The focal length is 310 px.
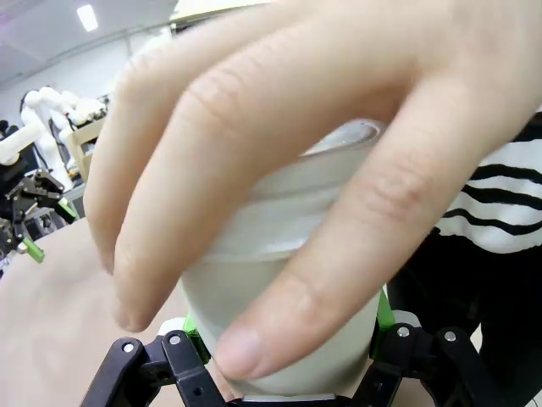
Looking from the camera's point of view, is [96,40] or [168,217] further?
[96,40]

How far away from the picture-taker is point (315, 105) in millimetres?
66

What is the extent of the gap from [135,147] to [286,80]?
45 millimetres

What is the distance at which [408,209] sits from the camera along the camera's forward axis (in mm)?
63

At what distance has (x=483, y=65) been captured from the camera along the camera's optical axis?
6.6 cm

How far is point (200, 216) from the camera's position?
70 mm

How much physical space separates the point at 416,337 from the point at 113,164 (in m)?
0.117

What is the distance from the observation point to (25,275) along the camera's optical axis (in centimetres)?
50.1

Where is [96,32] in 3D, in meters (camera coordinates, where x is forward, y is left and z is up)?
(4.194, 3.082, 3.122)

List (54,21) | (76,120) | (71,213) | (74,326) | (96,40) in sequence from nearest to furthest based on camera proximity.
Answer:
(74,326) → (71,213) → (76,120) → (54,21) → (96,40)

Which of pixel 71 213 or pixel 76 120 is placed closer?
pixel 71 213

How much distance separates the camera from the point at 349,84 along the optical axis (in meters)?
0.067

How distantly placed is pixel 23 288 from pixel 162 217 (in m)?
0.621

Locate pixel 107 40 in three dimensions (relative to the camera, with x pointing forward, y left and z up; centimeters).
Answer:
(479.0, 321.1, 330.4)

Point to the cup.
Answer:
(344, 338)

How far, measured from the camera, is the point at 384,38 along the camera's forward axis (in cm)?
6.6

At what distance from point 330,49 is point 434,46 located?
0.101 ft

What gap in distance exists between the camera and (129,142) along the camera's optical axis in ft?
0.257
